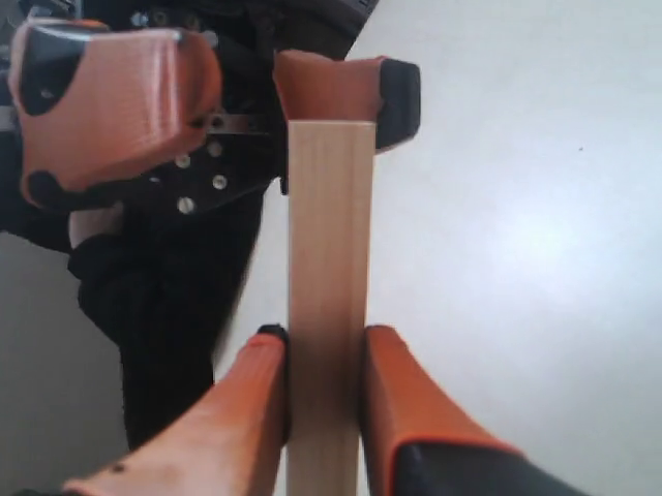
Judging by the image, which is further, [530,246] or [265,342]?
[530,246]

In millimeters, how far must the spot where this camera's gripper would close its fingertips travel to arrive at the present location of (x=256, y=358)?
24

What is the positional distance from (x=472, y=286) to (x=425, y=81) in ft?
0.89

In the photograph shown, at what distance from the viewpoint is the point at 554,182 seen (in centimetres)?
35.1

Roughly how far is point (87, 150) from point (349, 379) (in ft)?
0.37

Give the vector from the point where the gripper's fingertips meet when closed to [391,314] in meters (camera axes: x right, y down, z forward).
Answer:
(0.054, 0.044, 0.318)

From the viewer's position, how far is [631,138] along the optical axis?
1.036 feet

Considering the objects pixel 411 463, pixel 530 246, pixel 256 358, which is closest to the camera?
pixel 411 463

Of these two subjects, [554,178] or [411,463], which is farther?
[554,178]

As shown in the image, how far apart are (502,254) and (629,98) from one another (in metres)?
0.13

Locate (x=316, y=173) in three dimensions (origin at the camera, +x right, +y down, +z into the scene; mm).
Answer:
(-3, -11, 106)

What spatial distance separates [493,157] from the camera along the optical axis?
0.41 meters

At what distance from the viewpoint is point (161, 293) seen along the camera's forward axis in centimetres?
68.6

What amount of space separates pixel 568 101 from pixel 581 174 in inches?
2.66

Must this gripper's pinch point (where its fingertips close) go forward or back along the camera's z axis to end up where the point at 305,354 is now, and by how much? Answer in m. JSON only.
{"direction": "back", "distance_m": 0.021}

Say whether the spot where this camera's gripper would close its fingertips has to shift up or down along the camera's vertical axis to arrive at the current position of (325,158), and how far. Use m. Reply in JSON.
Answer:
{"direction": "up", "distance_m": 0.046}

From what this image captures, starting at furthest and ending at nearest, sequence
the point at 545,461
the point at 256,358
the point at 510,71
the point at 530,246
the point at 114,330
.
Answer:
1. the point at 114,330
2. the point at 510,71
3. the point at 530,246
4. the point at 545,461
5. the point at 256,358

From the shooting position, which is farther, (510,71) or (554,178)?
(510,71)

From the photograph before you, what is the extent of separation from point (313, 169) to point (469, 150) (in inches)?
14.33

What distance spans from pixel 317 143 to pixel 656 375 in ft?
0.77

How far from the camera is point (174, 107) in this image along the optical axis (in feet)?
0.45

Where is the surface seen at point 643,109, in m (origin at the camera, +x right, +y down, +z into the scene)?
(0.193, -0.072, 0.317)

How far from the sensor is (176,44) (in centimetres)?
13.3

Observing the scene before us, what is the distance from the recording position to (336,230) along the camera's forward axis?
4.26 inches

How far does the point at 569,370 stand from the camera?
0.943ft

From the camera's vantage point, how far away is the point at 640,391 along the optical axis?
0.25 meters

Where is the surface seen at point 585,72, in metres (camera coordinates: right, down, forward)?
(0.184, -0.110, 0.369)
